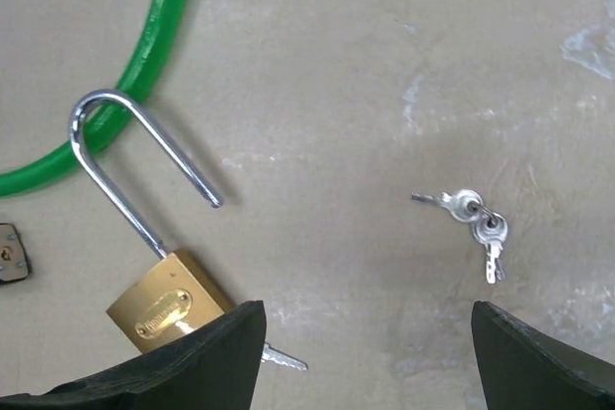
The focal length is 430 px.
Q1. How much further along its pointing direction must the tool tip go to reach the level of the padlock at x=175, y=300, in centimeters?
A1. Close to 4.4 cm.

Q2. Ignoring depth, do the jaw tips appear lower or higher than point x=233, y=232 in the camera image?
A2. The jaw tips are lower in the camera image.

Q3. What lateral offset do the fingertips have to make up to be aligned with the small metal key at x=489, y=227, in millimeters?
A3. 55 mm right or so.

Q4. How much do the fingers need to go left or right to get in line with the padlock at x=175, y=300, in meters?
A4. 0.096 m left, more or less.

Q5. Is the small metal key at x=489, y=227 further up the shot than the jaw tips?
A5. Yes.

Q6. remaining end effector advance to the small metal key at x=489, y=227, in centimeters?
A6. Estimated 5.7 cm.

